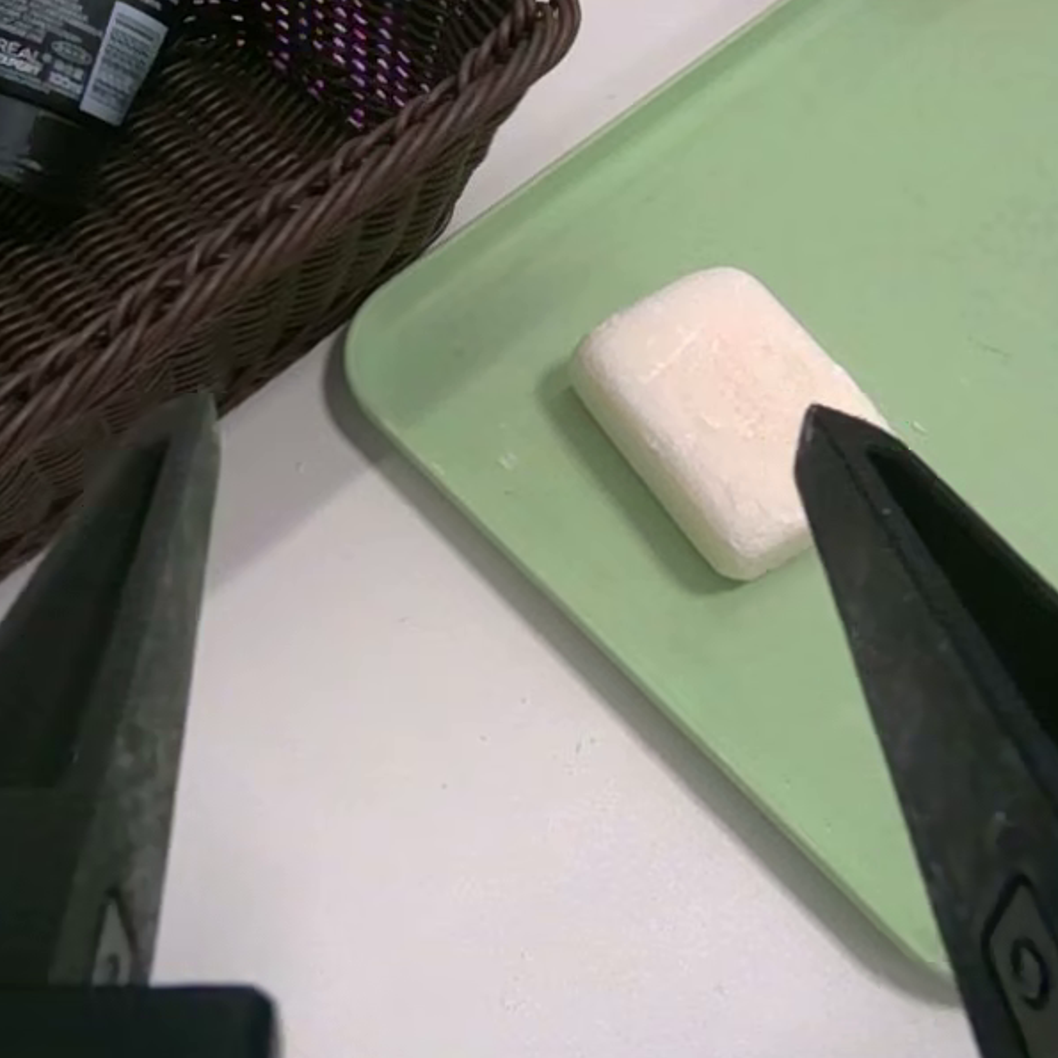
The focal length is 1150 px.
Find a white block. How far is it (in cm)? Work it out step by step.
Position in the image: (705, 372)
Opposite edges: (646, 481), (817, 345)
Apparent size = √((817 − 646)² + (481 − 345)²) = 218 px
True size ≈ 6.2 cm
Distance = focal length × true size / apparent size = 1150 × 6.2 / 218 = 32.7 cm
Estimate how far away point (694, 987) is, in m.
0.271
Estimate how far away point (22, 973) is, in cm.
6.9
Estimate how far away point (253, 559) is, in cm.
34.0
